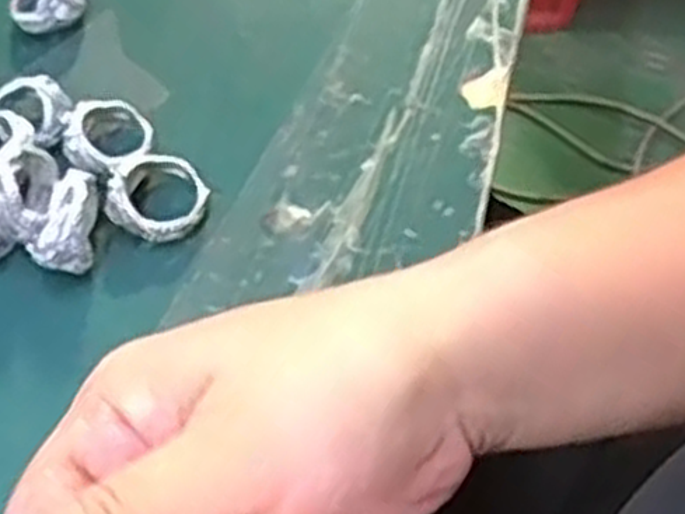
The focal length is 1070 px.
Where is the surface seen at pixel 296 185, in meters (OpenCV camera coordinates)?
(-0.015, -0.023, 0.356)

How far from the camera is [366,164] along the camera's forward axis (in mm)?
360

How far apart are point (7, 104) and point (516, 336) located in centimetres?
19.8

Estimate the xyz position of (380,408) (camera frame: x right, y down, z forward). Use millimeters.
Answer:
(8, 32, 226)

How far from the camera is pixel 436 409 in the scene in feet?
0.781

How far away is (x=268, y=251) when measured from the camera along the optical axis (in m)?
0.345

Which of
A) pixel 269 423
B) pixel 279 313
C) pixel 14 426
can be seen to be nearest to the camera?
pixel 269 423

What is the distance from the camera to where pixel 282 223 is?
1.146 ft

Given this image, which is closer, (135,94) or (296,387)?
(296,387)

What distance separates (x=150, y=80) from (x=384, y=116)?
8.2 cm

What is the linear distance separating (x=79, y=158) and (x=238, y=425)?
0.519 ft

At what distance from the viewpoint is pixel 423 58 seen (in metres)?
0.380

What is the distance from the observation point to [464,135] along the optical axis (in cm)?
36.6

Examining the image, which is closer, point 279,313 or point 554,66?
point 279,313

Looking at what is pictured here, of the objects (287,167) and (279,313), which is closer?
(279,313)

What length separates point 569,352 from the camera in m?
0.254

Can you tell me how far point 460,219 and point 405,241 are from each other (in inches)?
0.77

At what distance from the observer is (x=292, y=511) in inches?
8.58

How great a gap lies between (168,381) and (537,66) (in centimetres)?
108.4

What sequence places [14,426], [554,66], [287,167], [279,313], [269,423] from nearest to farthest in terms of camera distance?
[269,423] < [279,313] < [14,426] < [287,167] < [554,66]

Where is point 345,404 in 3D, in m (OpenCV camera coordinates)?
(0.001, 0.031, 0.224)

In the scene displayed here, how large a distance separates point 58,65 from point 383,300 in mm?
190

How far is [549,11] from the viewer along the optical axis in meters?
1.254
